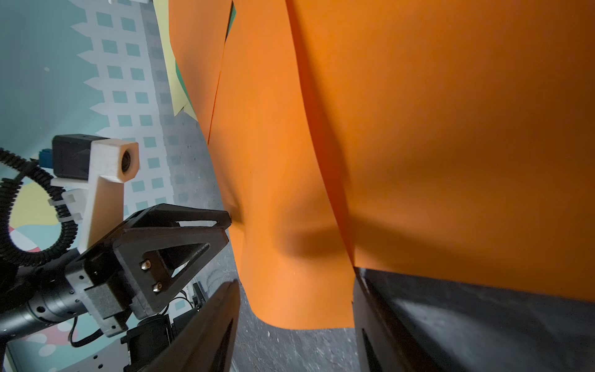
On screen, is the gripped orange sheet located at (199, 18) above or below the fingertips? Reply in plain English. The gripped orange sheet located at (199, 18) appears above the fingertips in the photo.
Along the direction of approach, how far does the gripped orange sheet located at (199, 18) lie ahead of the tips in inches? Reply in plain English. In the pointing direction, the distance still to close between the jaws and the gripped orange sheet located at (199, 18) is 7.0 in.
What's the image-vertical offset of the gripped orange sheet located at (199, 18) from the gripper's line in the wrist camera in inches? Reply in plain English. Relative to where the jaws point in the wrist view, the gripped orange sheet located at (199, 18) is 5.0 in up.
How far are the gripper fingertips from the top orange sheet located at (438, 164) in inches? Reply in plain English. From the fingertips, the distance to the top orange sheet located at (438, 164) comes to 3.0 in.
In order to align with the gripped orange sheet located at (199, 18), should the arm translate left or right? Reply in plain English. To center on the gripped orange sheet located at (199, 18), the arm must translate left.
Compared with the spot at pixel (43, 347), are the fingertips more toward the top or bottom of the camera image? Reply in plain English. The fingertips are closer to the top edge than the spot at pixel (43, 347).
